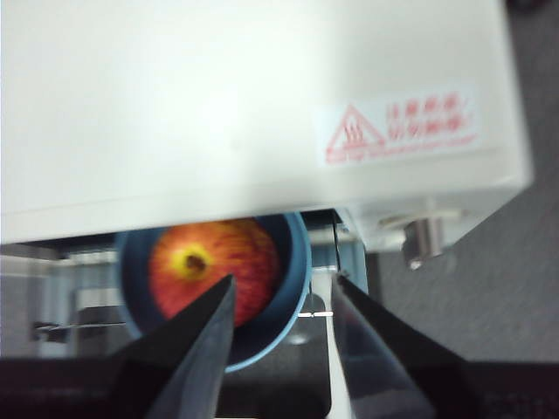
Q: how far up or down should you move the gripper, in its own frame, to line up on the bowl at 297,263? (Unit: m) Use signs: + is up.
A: -0.044
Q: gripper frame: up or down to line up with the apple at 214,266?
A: down
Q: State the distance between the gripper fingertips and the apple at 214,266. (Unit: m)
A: 0.096
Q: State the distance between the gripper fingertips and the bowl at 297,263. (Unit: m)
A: 0.103
